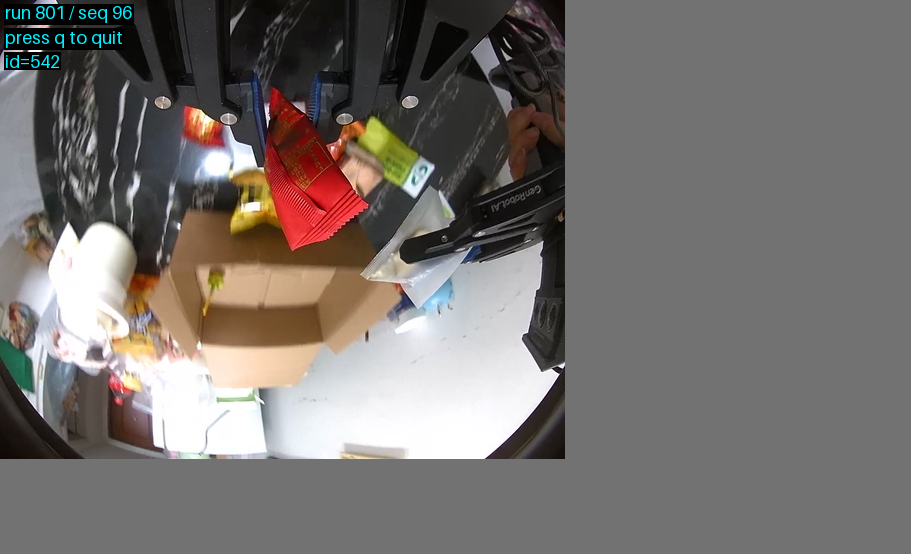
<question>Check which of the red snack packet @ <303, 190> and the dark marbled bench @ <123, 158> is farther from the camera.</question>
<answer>The dark marbled bench.</answer>
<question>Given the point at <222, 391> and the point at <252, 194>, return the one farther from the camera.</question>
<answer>The point at <222, 391>.</answer>
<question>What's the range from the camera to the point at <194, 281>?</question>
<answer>~29.9 cm.</answer>
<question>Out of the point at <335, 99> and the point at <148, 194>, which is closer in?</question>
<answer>The point at <335, 99>.</answer>
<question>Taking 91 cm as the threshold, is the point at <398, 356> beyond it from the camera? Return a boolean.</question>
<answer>False</answer>
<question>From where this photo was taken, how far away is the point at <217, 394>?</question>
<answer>~50.5 cm.</answer>
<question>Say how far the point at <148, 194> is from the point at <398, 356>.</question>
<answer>~59.4 cm.</answer>
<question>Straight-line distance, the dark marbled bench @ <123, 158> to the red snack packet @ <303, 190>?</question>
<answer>~22.8 cm.</answer>
